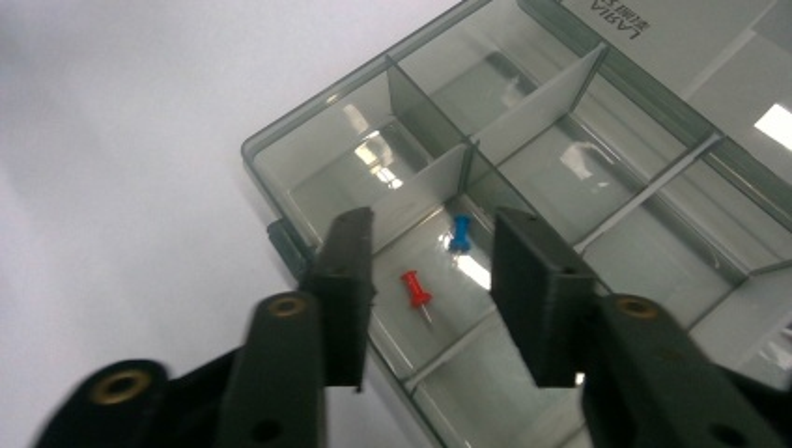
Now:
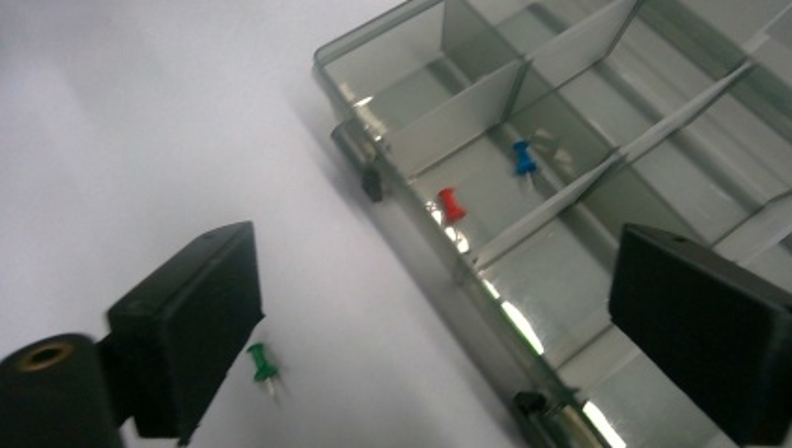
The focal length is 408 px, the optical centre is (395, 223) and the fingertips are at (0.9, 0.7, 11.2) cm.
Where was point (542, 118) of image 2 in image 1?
[492, 191]
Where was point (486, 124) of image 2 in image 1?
[442, 198]
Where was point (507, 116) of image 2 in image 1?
[464, 186]
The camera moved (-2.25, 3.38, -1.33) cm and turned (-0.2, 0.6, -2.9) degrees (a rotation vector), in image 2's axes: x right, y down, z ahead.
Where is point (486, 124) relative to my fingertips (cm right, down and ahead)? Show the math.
Same point in image 1: (442, 198)
Lens distortion: small
Corrected for the turn = (442, 198) rotated by (0.2, -0.6, 2.9) degrees = (439, 199)
Disparity in y = 199 - 124 = 75 px
Pixels from centre = 199 - 223 = -24 px
Depth = (focal length * move down - pixels from centre * move ahead) / disparity = (408 * 3.38 - (-24) * (-1.33)) / 75 = (1379.04 - 31.92) / 75 = 1347.12 / 75 = 18.0 cm
Right of the camera = (x - centre x) * depth / focal length = (486 - 395) * 18.0 / 408 = 4.0 cm
Down from the camera = (y - centre y) * depth / focal length = (124 - 223) * 18.0 / 408 = -4.4 cm
Offset = (right, down, depth) - fingertips = (4.0, -4.4, 18.0) - (0.9, 0.7, 11.2) = (3.1, -5.1, 6.8) cm
Would the fingertips close on that exact spot? no
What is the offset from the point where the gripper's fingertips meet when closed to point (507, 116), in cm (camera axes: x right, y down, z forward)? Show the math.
Same point in image 1: (464, 186)
Lens distortion: small
Corrected for the turn = (464, 186) rotated by (0.2, -0.6, 2.9) degrees = (461, 188)
Disparity in y = 188 - 116 = 72 px
Pixels from centre = 188 - 223 = -35 px
Depth = (focal length * move down - pixels from centre * move ahead) / disparity = (408 * 3.38 - (-35) * (-1.33)) / 72 = (1379.04 - 46.55) / 72 = 1332.49 / 72 = 18.5 cm
Right of the camera = (x - centre x) * depth / focal length = (507 - 395) * 18.5 / 408 = 5.1 cm
Down from the camera = (y - centre y) * depth / focal length = (116 - 223) * 18.5 / 408 = -4.9 cm
Offset = (right, down, depth) - fingertips = (5.1, -4.9, 18.5) - (0.9, 0.7, 11.2) = (4.2, -5.6, 7.3) cm
Would the fingertips close on that exact spot? no
